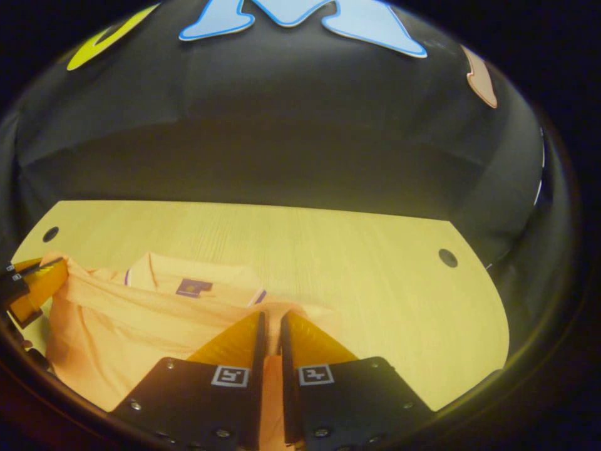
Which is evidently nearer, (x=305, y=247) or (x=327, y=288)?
(x=327, y=288)

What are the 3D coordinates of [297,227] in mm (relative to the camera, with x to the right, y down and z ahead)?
(-4, 3, 316)

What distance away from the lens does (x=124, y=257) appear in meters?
0.190

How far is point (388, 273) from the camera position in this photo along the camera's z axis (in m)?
0.269

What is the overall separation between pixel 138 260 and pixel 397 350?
34.3 cm

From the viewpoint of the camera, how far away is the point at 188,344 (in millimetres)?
134

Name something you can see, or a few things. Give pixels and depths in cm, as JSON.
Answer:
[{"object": "bench", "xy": [308, 250], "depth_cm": 27.9}, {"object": "collar", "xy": [196, 273], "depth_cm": 20.7}]

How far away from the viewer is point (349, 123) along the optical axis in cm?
24.9

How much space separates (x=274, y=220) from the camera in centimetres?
31.9

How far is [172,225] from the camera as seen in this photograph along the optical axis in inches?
10.33

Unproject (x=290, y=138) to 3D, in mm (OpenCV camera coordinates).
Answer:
(-10, -140, 258)

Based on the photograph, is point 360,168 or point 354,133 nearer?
point 354,133

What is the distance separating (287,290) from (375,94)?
0.323 m

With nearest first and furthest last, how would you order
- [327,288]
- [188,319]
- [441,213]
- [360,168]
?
[188,319] < [327,288] < [360,168] < [441,213]

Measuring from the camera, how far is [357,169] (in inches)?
12.13

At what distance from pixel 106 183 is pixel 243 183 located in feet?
0.941

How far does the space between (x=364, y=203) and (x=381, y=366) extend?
13.19 inches

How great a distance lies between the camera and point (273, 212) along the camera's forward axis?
334 mm
